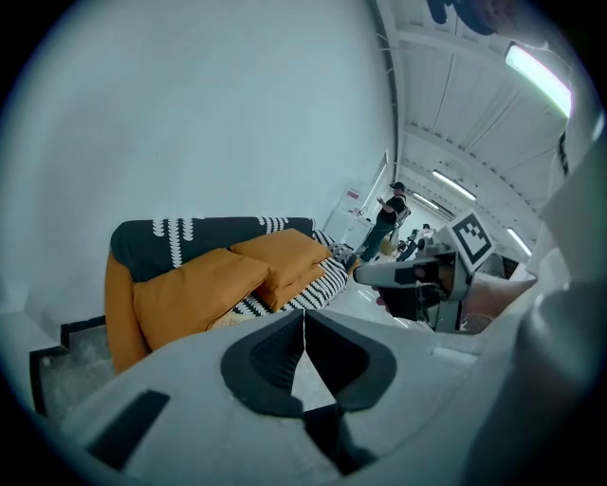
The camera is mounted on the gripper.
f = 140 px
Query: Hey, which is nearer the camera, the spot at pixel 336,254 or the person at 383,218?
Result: the spot at pixel 336,254
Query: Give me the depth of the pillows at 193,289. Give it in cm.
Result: approx. 38.1 centimetres
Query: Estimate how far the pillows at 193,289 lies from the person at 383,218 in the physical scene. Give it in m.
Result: approx. 3.240 metres
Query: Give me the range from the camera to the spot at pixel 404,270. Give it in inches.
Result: approx. 6.2 inches
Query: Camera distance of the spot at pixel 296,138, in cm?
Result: approx. 82.9 centimetres
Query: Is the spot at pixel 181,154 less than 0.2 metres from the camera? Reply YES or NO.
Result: NO
